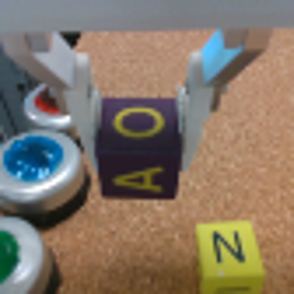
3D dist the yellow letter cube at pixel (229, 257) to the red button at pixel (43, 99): 20.5 centimeters
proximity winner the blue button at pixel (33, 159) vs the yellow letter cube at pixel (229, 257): the yellow letter cube
